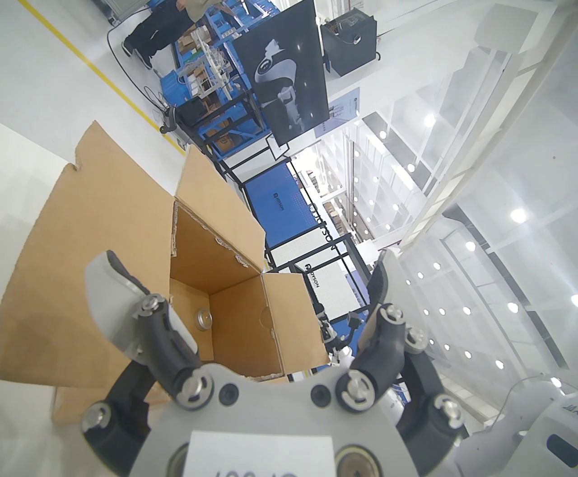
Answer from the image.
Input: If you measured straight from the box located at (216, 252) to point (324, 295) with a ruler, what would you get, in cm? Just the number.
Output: 287.3
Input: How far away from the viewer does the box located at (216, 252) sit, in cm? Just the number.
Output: 42.3
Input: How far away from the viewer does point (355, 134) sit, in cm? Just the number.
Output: 630.2
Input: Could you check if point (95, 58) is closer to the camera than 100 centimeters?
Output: Nope.
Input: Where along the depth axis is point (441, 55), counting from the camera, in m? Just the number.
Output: 3.025
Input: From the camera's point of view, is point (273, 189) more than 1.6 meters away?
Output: Yep.
